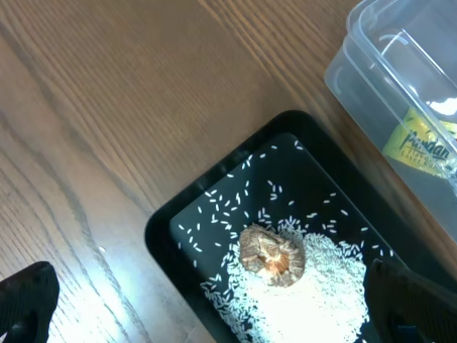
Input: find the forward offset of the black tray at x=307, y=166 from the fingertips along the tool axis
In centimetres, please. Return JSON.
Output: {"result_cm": 22.2}
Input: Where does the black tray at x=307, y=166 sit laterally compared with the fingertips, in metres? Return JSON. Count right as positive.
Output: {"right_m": 0.096}
